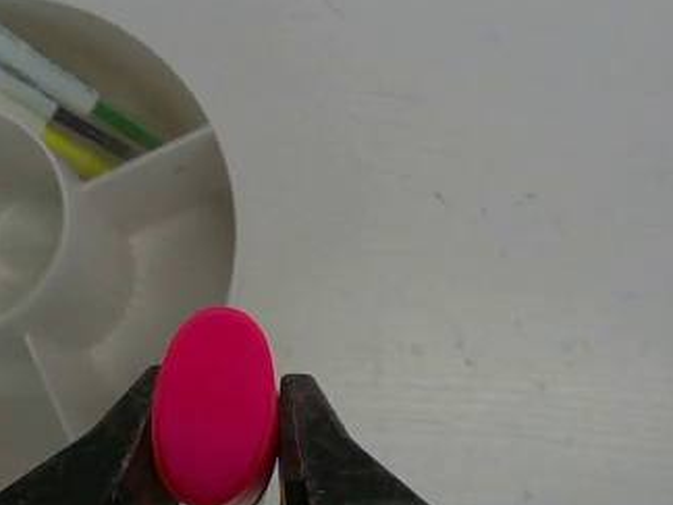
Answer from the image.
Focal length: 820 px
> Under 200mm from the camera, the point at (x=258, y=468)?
yes
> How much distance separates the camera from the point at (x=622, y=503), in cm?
Looks like 31.7cm.
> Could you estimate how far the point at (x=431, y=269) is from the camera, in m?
Roughly 0.329m.
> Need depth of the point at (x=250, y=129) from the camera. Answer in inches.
Somewhere near 13.1in.
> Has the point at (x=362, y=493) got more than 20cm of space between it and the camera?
no
